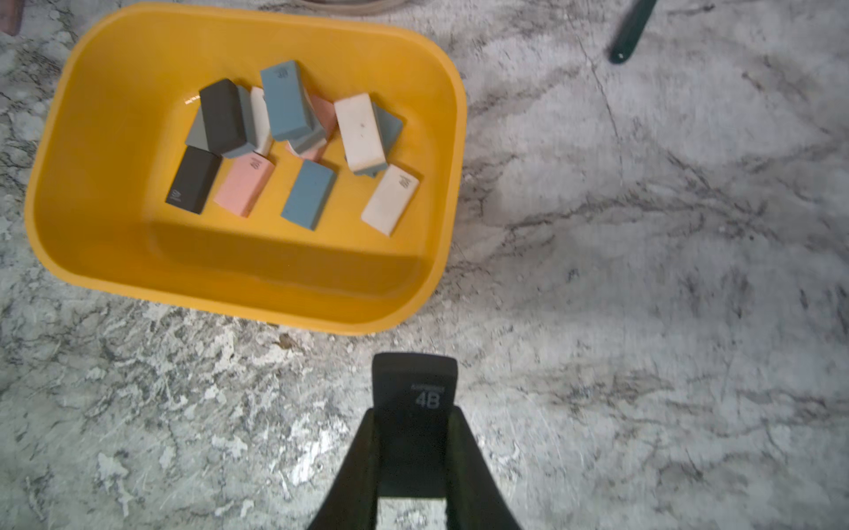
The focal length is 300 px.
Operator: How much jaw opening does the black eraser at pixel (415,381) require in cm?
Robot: 2.1
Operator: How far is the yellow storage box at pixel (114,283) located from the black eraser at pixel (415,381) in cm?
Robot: 18.3
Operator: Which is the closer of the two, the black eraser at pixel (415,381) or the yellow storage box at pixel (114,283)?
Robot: black eraser
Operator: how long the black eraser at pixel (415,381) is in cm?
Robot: 4.4
